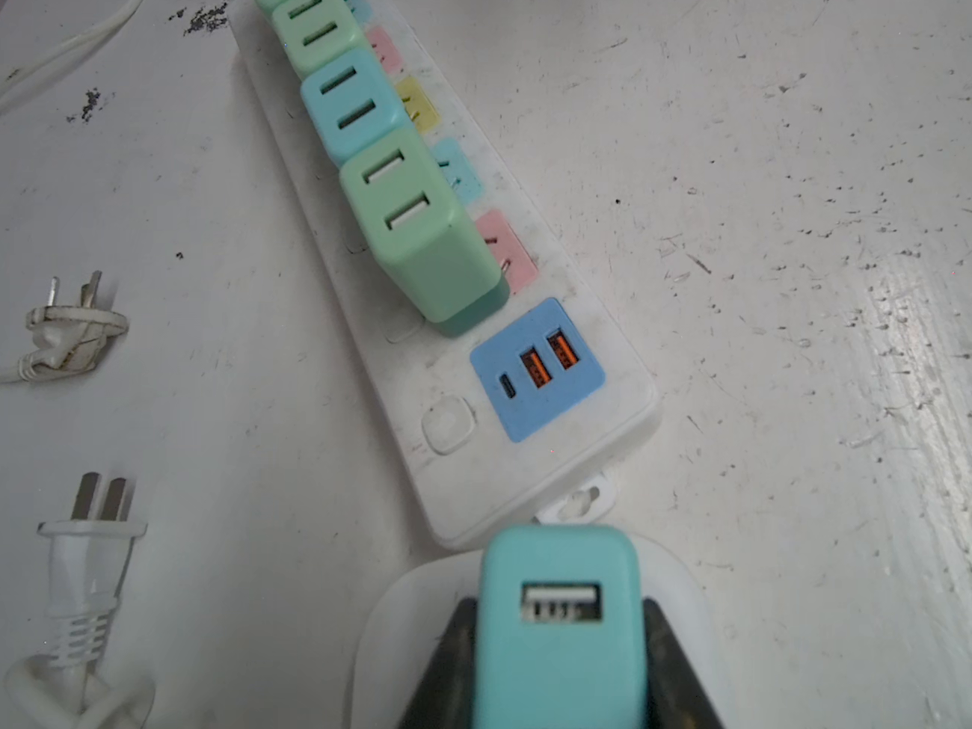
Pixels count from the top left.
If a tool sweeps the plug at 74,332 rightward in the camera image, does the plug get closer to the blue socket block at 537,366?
Yes.
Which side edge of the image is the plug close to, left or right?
Left.
